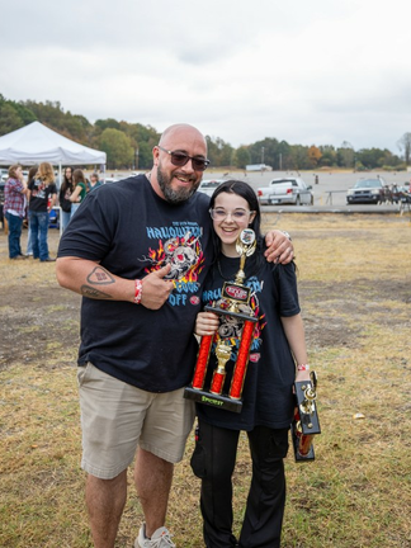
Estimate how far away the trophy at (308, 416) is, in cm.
254.3
